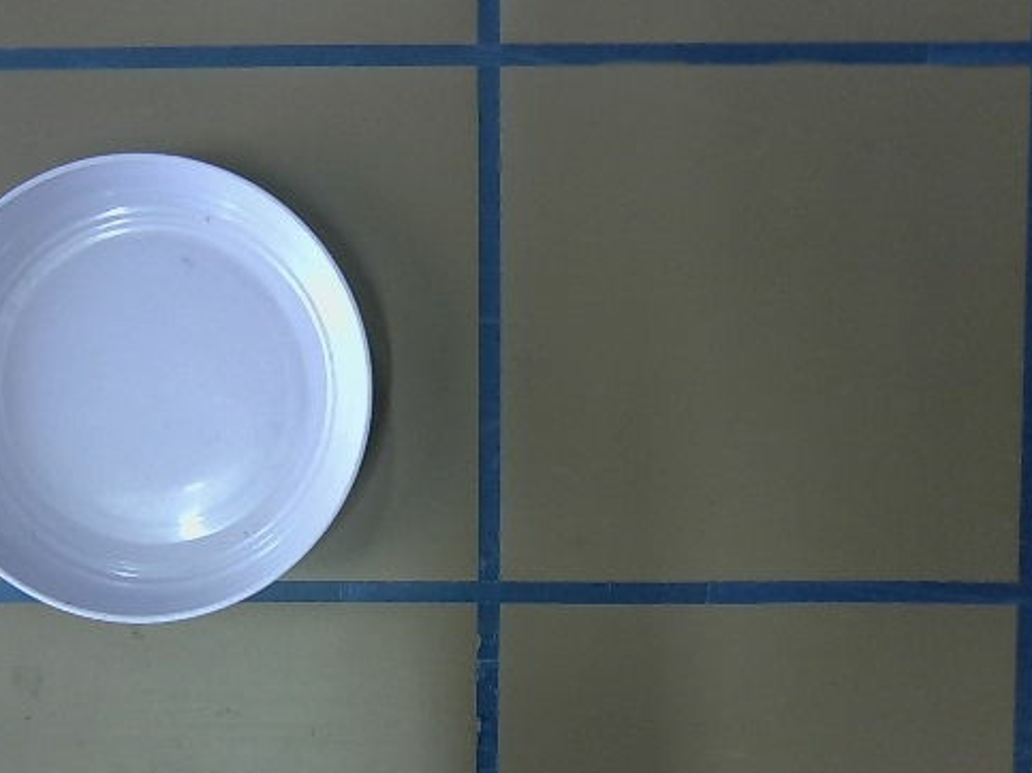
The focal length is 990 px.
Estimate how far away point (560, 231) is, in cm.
44.0
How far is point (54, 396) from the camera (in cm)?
44.3
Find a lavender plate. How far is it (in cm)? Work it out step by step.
Pixel: (142, 387)
Edge pixels: (139, 154), (139, 622)
Apparent span = 622 − 154 = 468 px
True span ≈ 20.0 cm
Depth = focal length × true span ÷ apparent span = 990 × 20.0 ÷ 468 = 42.3 cm
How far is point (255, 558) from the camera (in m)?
0.44
